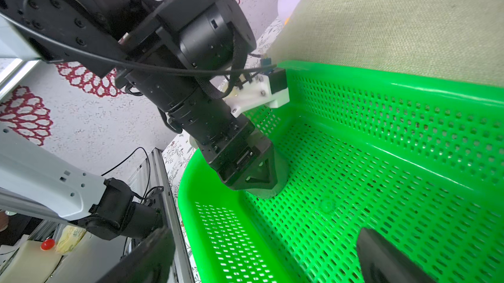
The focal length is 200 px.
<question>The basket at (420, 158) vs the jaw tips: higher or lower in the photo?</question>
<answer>higher</answer>
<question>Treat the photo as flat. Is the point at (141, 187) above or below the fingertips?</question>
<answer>above</answer>
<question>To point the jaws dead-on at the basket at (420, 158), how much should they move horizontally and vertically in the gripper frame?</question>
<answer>right by 6.7 inches and down by 1.5 inches</answer>
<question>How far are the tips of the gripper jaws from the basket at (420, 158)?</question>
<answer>about 8.4 inches</answer>
